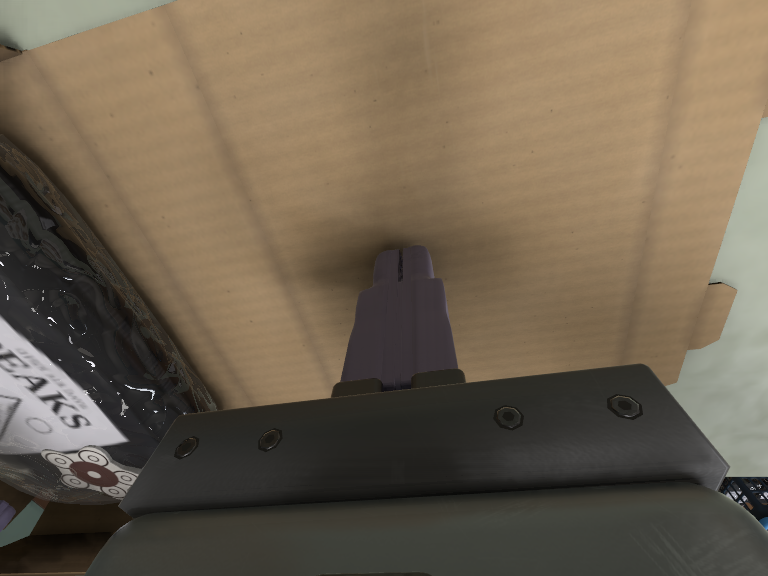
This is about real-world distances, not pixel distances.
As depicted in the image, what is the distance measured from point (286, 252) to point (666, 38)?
157mm

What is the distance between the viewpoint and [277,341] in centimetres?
19.0

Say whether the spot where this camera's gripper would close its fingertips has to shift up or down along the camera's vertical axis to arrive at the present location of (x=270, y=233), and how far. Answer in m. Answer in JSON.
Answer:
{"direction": "up", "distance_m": 0.019}

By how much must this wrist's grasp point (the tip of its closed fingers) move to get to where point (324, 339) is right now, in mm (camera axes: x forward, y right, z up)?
(34, -43, -33)

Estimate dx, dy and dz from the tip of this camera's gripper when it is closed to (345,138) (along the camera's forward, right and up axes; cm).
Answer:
(-2.2, -2.5, 5.2)

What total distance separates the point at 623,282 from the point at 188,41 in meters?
0.199

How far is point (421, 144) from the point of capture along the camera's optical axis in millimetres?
131

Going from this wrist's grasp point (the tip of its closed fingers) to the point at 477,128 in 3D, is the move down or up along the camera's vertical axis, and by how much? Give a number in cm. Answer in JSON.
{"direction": "up", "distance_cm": 5.3}

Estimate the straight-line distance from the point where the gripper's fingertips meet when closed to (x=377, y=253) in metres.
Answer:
0.017

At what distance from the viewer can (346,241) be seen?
15.5cm

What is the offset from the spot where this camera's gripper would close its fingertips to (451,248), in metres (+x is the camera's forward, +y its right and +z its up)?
(0.001, 0.020, 0.012)

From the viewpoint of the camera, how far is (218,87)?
0.125m

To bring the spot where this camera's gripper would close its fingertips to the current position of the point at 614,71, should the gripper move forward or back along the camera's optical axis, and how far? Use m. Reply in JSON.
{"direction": "back", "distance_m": 0.038}

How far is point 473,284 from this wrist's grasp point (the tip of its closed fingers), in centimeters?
3.4

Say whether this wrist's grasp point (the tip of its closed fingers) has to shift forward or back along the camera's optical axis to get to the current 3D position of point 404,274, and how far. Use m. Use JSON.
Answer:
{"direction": "back", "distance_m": 0.027}

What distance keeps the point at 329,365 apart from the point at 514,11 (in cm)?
17.5

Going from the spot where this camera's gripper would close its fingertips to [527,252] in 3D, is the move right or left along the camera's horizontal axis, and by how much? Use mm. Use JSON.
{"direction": "right", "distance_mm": 53}

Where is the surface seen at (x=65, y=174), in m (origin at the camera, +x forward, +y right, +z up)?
(0.145, -0.134, 0.048)

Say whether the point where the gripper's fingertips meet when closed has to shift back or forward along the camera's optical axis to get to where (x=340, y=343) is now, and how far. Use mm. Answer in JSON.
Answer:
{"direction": "forward", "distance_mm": 35}

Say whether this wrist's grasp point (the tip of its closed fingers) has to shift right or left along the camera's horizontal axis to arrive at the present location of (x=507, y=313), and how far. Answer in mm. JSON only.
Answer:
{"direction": "right", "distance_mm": 51}
